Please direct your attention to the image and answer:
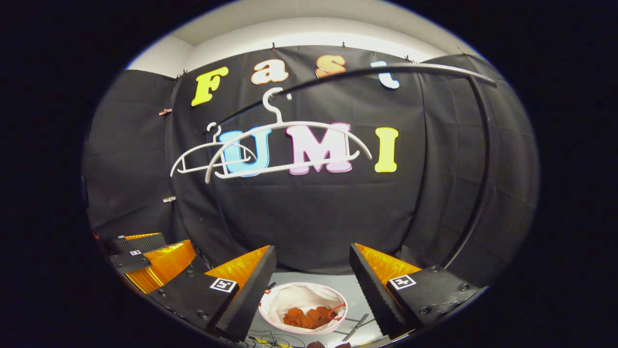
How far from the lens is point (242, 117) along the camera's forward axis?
759 millimetres

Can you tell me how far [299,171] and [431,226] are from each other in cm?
104.6

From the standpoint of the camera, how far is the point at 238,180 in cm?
80.7

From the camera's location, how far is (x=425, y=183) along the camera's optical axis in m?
0.85

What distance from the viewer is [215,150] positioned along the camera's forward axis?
81.5cm

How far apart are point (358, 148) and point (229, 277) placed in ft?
2.76

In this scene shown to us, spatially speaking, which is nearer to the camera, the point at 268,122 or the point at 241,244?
the point at 268,122

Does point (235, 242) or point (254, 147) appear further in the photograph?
point (235, 242)

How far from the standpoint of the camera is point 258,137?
0.76 m

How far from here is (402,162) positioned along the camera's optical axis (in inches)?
32.84

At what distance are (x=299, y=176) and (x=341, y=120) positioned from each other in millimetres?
419

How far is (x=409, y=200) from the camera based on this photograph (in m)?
0.90

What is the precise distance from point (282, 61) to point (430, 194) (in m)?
1.41

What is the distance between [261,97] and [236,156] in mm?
413

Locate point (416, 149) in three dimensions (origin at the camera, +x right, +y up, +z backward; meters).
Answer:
(0.701, 0.215, -0.828)

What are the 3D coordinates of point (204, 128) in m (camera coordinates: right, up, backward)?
(-0.673, 0.359, -0.774)

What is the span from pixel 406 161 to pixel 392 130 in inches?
9.24

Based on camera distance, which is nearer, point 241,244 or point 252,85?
point 252,85

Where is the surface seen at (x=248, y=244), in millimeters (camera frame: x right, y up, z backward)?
(-426, -518, -915)

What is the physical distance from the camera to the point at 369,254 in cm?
11.3

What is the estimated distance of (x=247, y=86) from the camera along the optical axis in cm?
73.3
